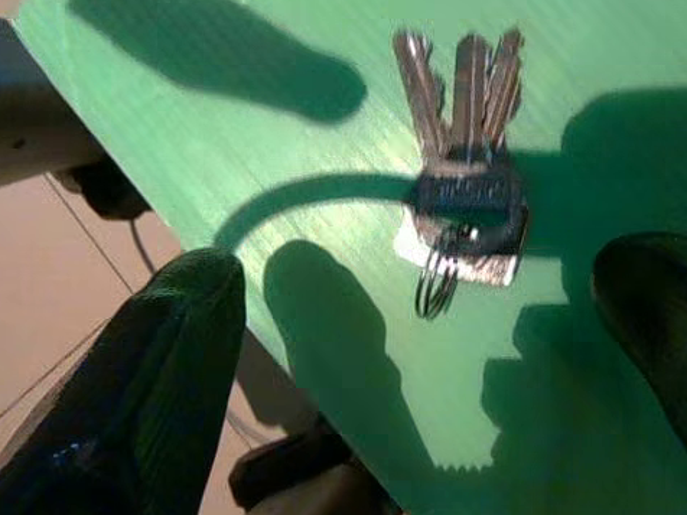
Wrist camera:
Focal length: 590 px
quick check: the spot at (469,421) or the spot at (160,434) closer to cam? Answer: Of the spot at (469,421) and the spot at (160,434), the one in front from the camera's view is the spot at (160,434).
Judging from the image, how far is the spot at (469,421) from the spot at (494,133)? Answer: The vector from the spot at (469,421) to the spot at (494,133) has a length of 2.3 inches.
Quick one: depth of the spot at (544,62)? Answer: Seen from the camera, the spot at (544,62) lies at a depth of 4.5 inches.
From the camera, how far is the spot at (347,329)? Answer: The spot at (347,329) lies at roughly 4.9 inches from the camera.
How far into the scene is the spot at (520,469), counting from the camera? Answer: The distance from the camera to the spot at (520,469) is 4.6 inches.
How far does the spot at (494,133) lie from the point of view of this shot? Answer: In camera coordinates, the spot at (494,133) has a depth of 4.6 inches.
